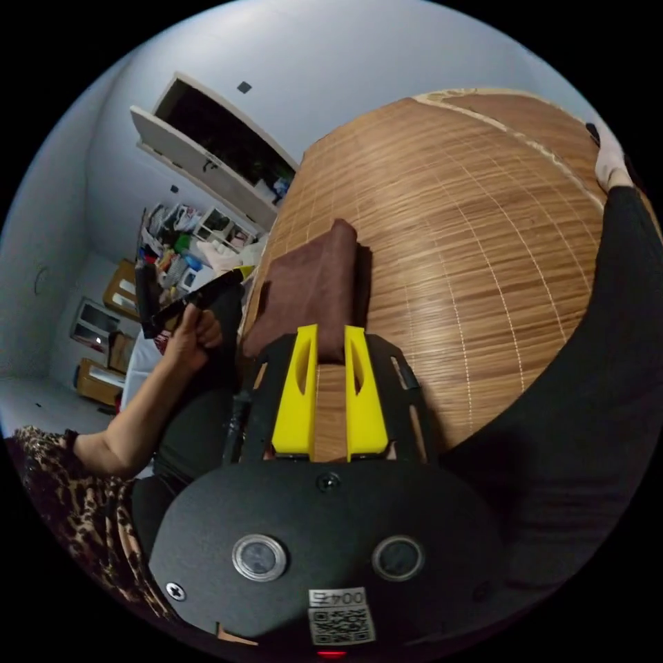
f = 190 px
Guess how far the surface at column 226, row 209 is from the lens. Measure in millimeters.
2263mm.
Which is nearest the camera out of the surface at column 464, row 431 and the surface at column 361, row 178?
The surface at column 464, row 431.
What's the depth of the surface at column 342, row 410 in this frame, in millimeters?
272mm.
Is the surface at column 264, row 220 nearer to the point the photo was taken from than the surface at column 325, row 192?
No.
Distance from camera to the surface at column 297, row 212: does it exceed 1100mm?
No.
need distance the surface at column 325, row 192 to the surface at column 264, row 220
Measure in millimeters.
2496mm.
